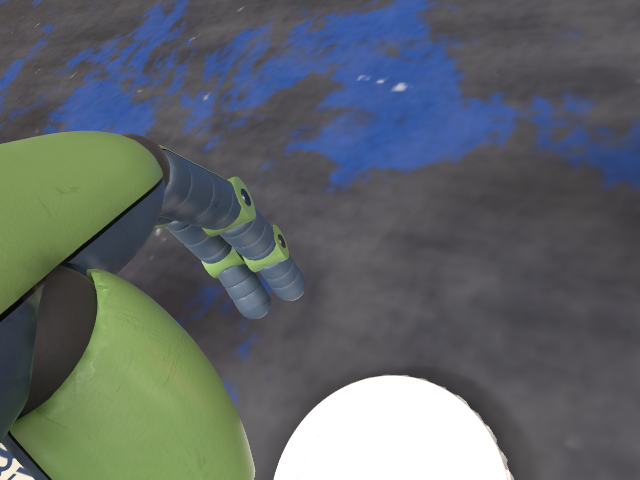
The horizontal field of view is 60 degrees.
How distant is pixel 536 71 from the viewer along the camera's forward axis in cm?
34.1

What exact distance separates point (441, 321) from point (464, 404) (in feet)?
0.167

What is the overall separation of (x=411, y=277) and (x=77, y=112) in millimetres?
483

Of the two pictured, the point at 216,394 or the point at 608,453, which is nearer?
the point at 216,394

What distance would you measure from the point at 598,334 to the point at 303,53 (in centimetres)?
34.3

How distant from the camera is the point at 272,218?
367 mm

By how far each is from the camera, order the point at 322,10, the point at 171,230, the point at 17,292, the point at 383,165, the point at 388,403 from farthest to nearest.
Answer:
1. the point at 322,10
2. the point at 383,165
3. the point at 388,403
4. the point at 171,230
5. the point at 17,292

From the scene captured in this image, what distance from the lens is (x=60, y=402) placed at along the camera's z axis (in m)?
0.073

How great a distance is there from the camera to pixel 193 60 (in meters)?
0.565

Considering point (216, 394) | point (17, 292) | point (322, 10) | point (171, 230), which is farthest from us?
point (322, 10)

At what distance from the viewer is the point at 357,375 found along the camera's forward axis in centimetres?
27.1

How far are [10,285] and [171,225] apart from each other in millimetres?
131

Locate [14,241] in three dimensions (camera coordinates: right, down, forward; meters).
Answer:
(-0.039, 0.000, 0.071)

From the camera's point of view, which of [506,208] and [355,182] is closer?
[506,208]

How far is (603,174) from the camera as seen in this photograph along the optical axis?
10.93 inches

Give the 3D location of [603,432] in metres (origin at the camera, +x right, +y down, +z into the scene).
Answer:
(0.108, 0.074, 0.211)

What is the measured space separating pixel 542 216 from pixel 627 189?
4.0 centimetres

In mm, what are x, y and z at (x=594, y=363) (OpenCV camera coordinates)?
(113, 51, 227)

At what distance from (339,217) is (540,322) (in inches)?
5.41

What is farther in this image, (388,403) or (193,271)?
(193,271)

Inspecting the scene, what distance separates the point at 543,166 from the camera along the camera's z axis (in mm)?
296

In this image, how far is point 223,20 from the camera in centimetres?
59.2

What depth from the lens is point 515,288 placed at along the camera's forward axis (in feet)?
0.858
